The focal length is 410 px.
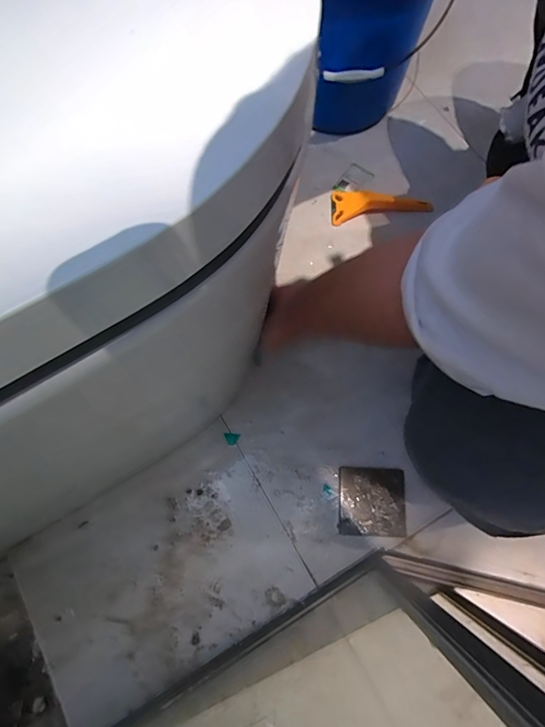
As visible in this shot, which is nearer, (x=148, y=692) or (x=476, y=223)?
(x=476, y=223)

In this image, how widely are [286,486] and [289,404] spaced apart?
0.386ft

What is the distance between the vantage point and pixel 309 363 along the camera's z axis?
0.63 m

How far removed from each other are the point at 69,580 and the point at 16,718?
0.631 feet

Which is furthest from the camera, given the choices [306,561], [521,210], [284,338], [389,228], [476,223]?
[389,228]

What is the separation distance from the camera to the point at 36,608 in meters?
0.56

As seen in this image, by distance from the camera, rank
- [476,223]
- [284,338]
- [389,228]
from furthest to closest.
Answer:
[389,228]
[284,338]
[476,223]

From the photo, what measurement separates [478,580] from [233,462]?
351 millimetres

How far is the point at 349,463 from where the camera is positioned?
0.58 metres

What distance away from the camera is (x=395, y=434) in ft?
1.93

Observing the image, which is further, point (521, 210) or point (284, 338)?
point (284, 338)

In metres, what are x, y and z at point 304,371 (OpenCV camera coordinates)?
(0.049, 0.012, 0.625)

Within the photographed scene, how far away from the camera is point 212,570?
1.814 ft

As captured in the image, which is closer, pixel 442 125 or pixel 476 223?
pixel 476 223

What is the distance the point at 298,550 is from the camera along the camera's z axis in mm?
556

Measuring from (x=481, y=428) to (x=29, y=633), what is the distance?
636mm

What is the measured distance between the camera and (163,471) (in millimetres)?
587

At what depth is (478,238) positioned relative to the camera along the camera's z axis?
217mm

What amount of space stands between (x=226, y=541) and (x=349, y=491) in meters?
0.18

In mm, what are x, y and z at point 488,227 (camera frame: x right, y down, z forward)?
(111, -70, 211)

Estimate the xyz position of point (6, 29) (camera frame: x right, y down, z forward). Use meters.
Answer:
(-0.317, -0.399, 0.490)

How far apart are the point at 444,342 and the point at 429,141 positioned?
62.9 cm

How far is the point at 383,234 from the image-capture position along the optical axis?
0.69 m
